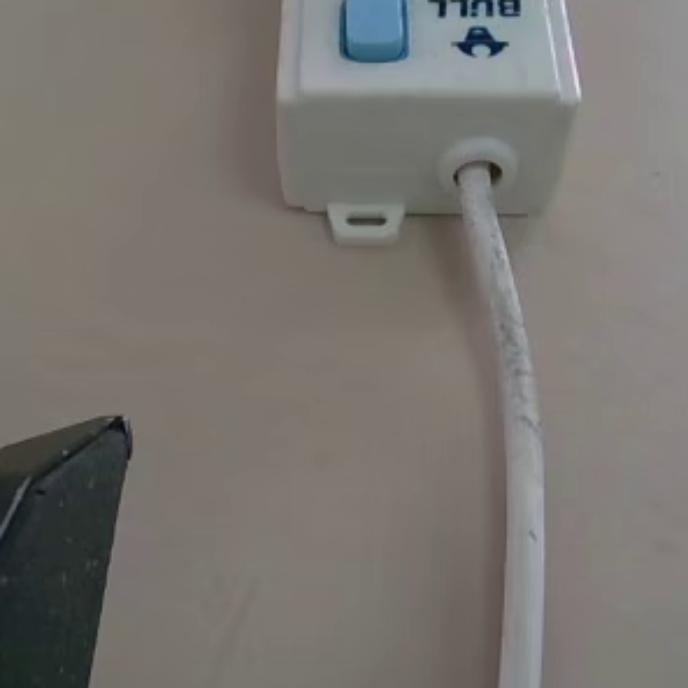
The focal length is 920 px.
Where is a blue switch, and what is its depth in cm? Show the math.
Position in the image: (375, 26)
Edges: (340, 24), (407, 24)
Size in pixels = 407 - 340 = 67 px
True size ~ 1.3 cm
Distance = focal length * true size / size in pixels = 920 * 1.3 / 67 = 17.9 cm
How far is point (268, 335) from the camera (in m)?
0.183
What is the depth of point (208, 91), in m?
0.214
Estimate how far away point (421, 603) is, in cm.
15.7
